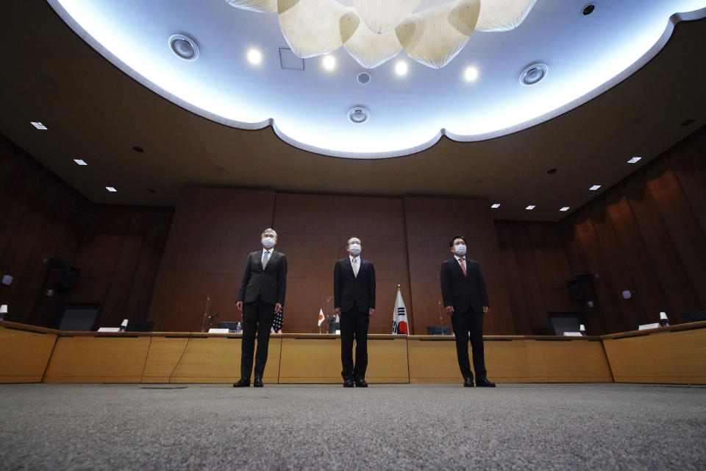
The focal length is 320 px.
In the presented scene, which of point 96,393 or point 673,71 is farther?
point 673,71

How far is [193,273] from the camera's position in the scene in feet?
22.0

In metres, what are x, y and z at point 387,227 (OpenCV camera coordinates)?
(0.83, -0.20, 7.64)

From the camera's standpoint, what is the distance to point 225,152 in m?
6.32

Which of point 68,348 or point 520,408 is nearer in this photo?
point 520,408

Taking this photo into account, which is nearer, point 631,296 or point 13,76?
point 13,76

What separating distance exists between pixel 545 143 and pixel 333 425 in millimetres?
6641

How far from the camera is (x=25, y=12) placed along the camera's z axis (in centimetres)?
392

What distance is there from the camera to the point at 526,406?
4.03ft

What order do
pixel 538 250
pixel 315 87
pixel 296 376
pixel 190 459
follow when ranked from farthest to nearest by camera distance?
1. pixel 538 250
2. pixel 315 87
3. pixel 296 376
4. pixel 190 459

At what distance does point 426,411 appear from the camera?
1078mm

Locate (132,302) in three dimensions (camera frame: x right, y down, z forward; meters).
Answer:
(-5.14, 1.55, 7.51)

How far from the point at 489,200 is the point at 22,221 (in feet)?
33.3

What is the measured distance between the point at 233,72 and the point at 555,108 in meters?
5.50

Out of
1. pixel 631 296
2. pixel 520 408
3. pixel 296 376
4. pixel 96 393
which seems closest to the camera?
pixel 520 408

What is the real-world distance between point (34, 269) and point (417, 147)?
8.24 meters

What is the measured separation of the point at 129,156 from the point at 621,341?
29.9ft

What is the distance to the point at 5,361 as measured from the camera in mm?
3621

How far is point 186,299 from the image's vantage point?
6500 mm

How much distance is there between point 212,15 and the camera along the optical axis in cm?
440

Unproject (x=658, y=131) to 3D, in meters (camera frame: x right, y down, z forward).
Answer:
(5.49, -1.87, 5.77)

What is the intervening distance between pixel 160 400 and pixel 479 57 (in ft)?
18.7

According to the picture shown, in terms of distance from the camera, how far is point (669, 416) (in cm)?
95
